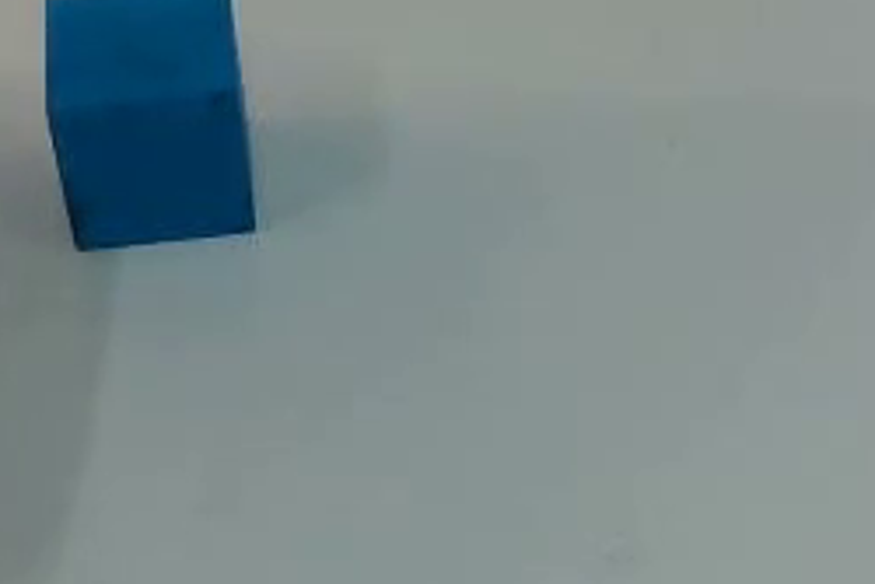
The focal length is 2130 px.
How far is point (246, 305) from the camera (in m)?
0.558
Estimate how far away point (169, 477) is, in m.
0.519
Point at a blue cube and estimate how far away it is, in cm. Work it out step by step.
Position in the image: (141, 54)
Edge pixels: (52, 122), (243, 101)
Span in the image = sqrt((243 - 52)**2 + (122 - 101)**2) = 192 px
Actual span ~ 4.9 cm
Distance from the camera = focal length * actual span / span in the image = 2130 * 4.9 / 192 = 54.4 cm
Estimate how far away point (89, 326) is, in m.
0.555
